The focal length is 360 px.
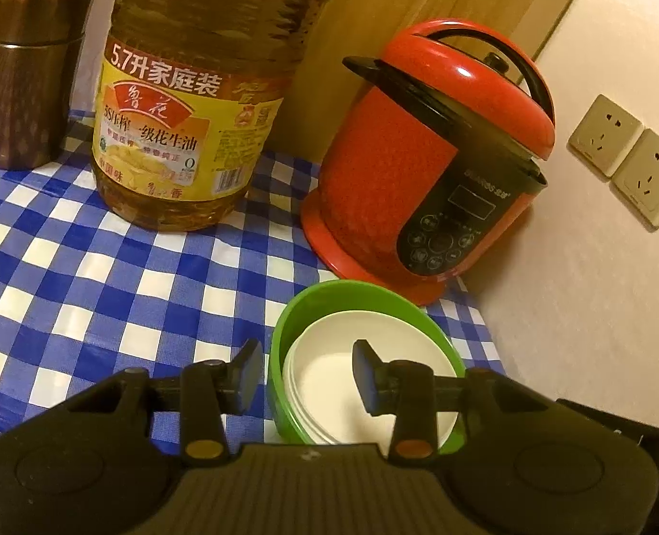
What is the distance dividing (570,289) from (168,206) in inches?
17.04

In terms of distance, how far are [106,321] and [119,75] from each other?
0.597 ft

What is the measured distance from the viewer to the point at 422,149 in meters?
0.269

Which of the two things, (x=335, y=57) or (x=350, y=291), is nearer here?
(x=350, y=291)

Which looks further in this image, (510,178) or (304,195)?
(304,195)

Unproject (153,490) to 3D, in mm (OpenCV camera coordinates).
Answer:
(-28, 37, 45)

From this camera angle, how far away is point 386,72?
0.279m

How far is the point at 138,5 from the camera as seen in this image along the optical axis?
17.0 centimetres

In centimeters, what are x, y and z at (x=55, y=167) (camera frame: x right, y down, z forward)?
(-29.0, -10.6, 28.7)

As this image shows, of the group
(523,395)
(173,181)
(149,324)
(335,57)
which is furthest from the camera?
(335,57)

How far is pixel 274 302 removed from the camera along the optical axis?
0.313 m

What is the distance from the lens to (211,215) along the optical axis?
1.044 feet

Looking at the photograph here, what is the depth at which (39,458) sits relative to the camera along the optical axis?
1.70 inches

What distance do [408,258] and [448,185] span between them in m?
0.080

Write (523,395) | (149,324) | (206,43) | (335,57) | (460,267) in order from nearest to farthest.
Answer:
(523,395)
(206,43)
(149,324)
(460,267)
(335,57)

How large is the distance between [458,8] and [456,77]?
0.714ft

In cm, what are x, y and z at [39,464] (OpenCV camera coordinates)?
(-5.3, 3.7, 4.2)

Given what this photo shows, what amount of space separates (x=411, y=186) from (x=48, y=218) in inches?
12.76

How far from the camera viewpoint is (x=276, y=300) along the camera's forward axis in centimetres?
31.6

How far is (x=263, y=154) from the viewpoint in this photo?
1.506 ft

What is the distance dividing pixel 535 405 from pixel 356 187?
272 millimetres

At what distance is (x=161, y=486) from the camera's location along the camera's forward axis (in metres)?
0.047

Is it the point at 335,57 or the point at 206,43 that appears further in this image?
the point at 335,57
